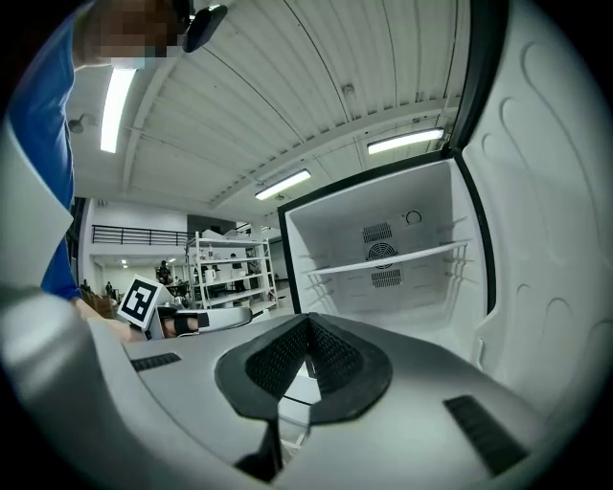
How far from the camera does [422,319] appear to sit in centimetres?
34.9

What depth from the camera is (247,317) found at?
0.614 feet

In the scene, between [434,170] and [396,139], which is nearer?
[434,170]

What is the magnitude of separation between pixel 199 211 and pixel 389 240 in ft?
12.719

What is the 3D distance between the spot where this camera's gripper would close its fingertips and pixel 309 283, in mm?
264

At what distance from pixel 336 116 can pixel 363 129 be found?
16.21 inches

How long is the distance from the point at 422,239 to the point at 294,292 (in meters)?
0.396

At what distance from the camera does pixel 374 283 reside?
436 mm

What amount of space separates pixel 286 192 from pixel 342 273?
134.12 inches

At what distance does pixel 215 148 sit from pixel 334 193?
92.54 inches

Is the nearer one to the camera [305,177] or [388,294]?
[388,294]

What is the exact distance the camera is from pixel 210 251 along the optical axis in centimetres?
251.5

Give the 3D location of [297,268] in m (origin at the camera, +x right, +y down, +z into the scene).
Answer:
(-0.028, 0.062, 0.338)

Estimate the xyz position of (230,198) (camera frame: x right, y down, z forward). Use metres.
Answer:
(-1.692, -0.943, 2.804)

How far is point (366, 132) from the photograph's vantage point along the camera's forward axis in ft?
6.160

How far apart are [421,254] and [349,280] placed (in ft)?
0.873

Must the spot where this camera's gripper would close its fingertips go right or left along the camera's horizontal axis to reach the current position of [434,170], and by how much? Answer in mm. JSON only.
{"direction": "right", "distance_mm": 249}

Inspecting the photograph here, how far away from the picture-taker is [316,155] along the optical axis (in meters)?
2.341

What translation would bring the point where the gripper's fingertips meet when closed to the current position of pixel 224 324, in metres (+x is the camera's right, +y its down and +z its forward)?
(-0.108, 0.059, 0.058)

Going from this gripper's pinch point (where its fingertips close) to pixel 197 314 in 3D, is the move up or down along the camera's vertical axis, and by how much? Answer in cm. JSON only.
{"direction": "down", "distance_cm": 4.2}

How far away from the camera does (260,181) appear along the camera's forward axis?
2.466 metres

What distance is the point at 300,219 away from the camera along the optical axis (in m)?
0.372

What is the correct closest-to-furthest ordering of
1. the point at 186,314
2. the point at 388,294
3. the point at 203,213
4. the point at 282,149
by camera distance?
the point at 186,314
the point at 388,294
the point at 282,149
the point at 203,213

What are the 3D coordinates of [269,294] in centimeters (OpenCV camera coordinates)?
(-114.7, 149.6, 395.9)

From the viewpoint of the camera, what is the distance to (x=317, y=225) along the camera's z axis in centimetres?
43.4

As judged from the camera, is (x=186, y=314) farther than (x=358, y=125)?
No

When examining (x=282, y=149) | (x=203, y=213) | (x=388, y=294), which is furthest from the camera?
(x=203, y=213)
